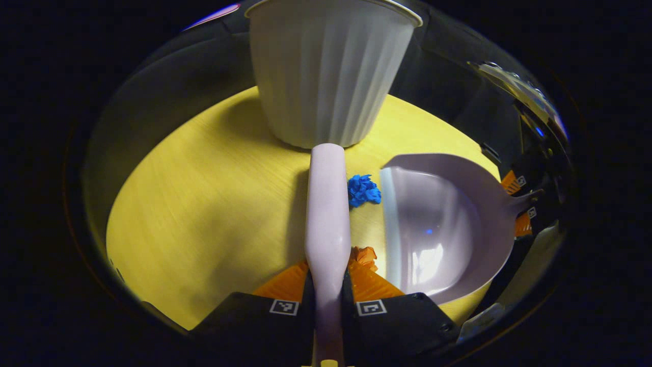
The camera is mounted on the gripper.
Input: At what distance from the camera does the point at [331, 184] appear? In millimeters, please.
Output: 135 millimeters
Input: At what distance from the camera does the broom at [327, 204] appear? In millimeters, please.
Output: 127 millimeters
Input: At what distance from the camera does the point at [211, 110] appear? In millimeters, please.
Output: 289 millimeters
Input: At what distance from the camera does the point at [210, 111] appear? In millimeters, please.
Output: 287 millimeters
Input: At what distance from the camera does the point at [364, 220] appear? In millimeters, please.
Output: 187 millimeters
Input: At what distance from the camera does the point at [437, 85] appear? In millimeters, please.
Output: 377 millimeters
